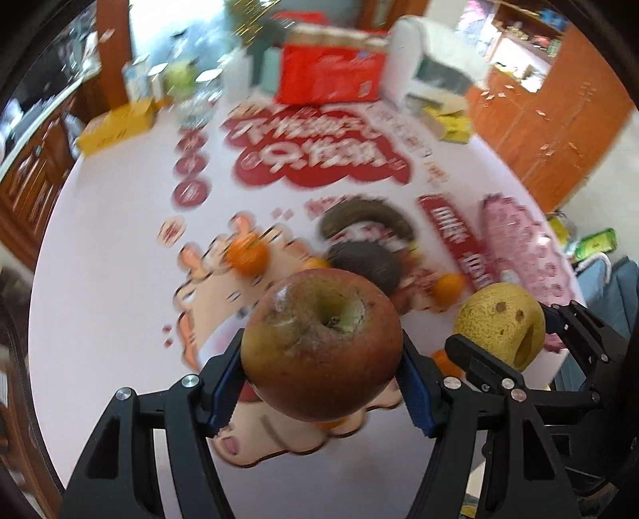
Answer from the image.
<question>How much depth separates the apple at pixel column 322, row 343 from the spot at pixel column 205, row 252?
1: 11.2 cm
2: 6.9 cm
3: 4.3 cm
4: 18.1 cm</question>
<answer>4</answer>
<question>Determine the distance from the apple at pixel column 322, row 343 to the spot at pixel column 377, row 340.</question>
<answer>2.0 cm</answer>
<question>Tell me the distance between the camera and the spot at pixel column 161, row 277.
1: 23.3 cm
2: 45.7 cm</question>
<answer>1</answer>
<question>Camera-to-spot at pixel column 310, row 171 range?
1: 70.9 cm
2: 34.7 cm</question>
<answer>2</answer>
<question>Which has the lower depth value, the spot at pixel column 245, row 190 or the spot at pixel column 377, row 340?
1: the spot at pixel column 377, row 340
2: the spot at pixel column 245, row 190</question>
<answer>1</answer>
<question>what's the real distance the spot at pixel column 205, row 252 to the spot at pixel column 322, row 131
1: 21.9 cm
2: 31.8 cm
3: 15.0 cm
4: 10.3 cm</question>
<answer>2</answer>
